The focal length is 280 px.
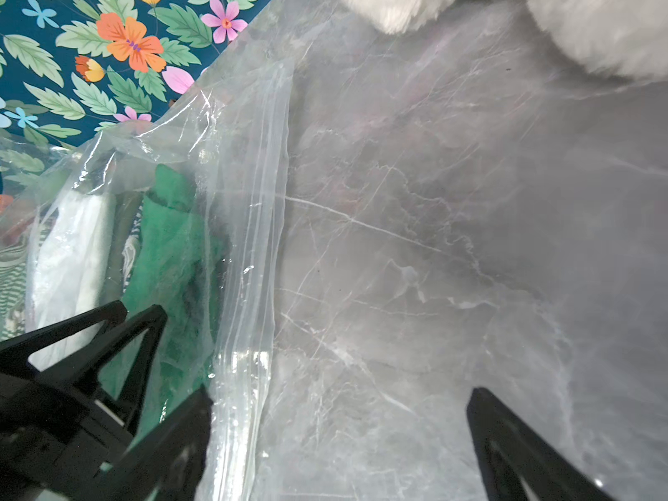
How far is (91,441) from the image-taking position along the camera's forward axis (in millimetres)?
146

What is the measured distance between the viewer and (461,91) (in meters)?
0.204

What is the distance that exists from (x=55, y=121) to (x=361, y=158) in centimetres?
55.2

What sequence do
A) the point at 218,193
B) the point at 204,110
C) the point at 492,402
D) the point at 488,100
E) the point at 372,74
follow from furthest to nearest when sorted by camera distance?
1. the point at 204,110
2. the point at 218,193
3. the point at 372,74
4. the point at 488,100
5. the point at 492,402

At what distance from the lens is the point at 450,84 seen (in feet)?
0.686

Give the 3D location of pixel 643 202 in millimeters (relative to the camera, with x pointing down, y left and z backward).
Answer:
(-22, -155, -143)

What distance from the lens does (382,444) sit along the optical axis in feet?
0.596

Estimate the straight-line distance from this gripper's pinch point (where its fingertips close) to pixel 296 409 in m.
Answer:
0.142

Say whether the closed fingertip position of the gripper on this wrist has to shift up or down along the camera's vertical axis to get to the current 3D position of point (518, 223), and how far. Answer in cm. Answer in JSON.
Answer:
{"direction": "up", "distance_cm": 6.4}

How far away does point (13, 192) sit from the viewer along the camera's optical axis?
55.1 centimetres

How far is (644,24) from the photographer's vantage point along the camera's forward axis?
12.4 centimetres

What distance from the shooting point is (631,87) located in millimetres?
154

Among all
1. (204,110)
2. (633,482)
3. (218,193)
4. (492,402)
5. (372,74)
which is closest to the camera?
(492,402)

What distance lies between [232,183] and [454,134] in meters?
0.235

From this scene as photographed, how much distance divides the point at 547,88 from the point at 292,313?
0.230 m

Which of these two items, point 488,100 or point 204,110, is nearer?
point 488,100

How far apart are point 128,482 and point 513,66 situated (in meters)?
0.267

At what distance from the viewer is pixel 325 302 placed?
0.225 meters

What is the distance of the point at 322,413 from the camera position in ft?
0.677

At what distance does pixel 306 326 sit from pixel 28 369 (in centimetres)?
17.7

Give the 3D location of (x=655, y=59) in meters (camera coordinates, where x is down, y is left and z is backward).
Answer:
(-0.082, -0.148, -0.131)

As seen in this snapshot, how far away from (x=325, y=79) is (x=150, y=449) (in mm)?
295

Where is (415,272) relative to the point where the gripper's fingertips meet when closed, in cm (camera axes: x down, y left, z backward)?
(-3.6, -5.7, -9.8)

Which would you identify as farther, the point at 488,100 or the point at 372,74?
the point at 372,74

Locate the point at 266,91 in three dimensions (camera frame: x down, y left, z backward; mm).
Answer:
(-174, 79, -324)

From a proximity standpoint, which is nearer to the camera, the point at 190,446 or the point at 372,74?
the point at 190,446

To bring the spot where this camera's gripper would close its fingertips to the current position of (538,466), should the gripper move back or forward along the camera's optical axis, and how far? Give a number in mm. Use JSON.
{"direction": "back", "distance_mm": 32}
